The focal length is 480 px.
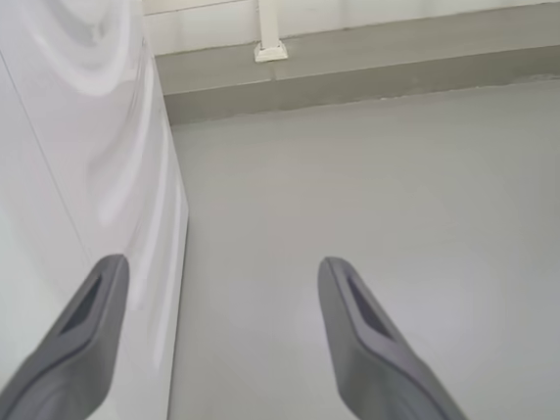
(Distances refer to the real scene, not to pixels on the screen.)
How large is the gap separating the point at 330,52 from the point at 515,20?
43.3cm

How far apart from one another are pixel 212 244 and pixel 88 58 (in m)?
0.410

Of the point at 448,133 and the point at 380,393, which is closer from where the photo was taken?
the point at 380,393

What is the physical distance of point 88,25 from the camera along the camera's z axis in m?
0.379

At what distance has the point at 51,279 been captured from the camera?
10.46 inches

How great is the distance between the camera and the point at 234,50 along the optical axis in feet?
3.905

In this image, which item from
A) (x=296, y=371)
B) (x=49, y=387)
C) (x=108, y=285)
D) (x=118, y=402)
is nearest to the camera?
(x=49, y=387)

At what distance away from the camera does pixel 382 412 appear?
7.9 cm

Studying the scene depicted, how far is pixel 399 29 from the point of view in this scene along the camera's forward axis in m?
1.213

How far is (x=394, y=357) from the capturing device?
0.269 ft

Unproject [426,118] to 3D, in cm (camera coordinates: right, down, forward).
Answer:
(27.9, -17.7, 99.6)

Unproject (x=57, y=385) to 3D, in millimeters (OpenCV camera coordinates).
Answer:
(-34, 27, 68)

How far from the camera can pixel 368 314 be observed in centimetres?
9.6

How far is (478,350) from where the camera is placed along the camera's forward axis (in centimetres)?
56.4

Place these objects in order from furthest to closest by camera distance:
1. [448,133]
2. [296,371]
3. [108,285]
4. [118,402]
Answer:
1. [448,133]
2. [296,371]
3. [118,402]
4. [108,285]

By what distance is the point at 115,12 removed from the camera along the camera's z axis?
0.459 metres

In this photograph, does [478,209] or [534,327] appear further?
[478,209]

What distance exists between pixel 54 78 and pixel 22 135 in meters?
0.067

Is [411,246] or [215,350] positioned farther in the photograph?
[411,246]

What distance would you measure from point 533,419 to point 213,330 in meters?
0.353

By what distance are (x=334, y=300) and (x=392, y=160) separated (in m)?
0.811

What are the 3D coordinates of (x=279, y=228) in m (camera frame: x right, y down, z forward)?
(-0.004, 0.029, 0.760)

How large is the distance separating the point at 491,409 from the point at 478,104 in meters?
0.679
